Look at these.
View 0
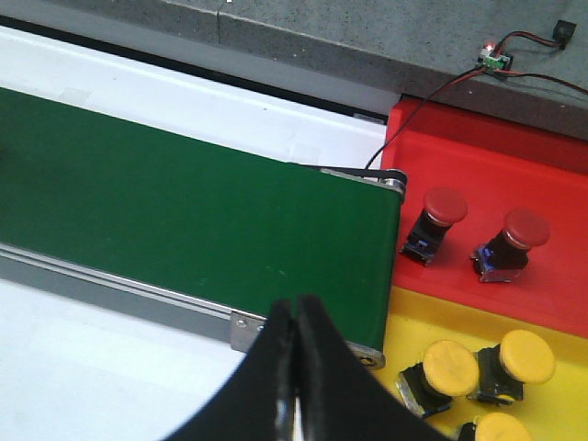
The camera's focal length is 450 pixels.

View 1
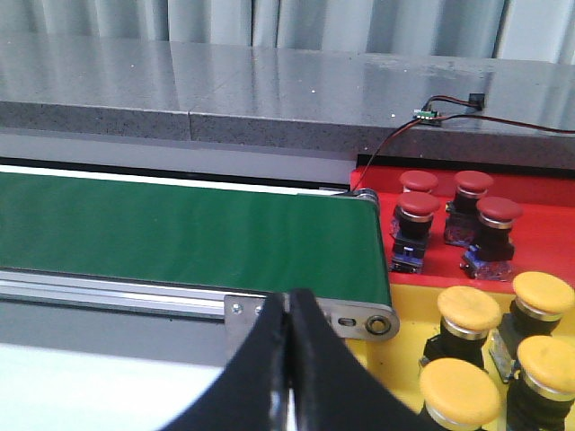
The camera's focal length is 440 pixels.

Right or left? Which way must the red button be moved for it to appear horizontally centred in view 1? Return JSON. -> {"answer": "left"}
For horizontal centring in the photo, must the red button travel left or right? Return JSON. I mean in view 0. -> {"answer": "left"}
